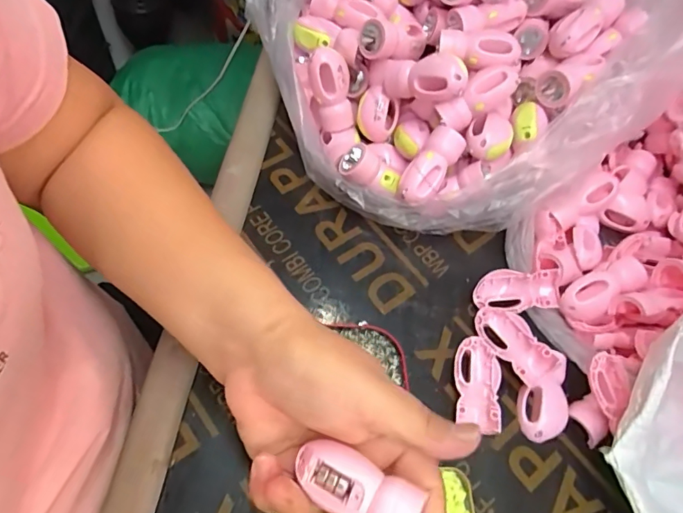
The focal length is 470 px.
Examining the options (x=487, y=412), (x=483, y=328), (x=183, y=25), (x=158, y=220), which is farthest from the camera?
(x=183, y=25)

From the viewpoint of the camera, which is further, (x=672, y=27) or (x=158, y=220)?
(x=672, y=27)

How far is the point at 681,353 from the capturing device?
1.008 feet

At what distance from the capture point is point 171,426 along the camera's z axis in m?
0.309

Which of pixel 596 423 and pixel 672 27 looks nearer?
pixel 596 423

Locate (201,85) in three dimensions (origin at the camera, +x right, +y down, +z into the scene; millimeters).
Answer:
(-312, -380, 1042)

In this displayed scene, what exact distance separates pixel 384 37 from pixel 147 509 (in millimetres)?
377

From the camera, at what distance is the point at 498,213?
0.377 m

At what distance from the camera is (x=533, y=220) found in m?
0.392

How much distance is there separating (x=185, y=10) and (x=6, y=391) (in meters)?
1.378

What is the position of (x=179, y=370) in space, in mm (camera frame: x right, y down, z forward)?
(-111, 79, 323)

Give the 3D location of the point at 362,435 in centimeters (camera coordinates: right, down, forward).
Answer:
(1.1, 9.0, 23.4)

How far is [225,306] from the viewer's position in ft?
0.840

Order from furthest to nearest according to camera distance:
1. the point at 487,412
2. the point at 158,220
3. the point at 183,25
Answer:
the point at 183,25
the point at 487,412
the point at 158,220

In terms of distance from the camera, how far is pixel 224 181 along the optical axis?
413mm

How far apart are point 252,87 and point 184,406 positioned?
0.982 feet

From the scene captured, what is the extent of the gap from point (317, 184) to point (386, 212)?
0.066 meters

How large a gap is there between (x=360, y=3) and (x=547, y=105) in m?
0.179

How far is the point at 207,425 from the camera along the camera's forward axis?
32.1cm

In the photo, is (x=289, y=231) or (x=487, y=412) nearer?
(x=487, y=412)

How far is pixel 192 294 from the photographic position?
26.6cm

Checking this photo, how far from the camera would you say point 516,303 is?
375mm

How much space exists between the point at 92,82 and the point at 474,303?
330mm
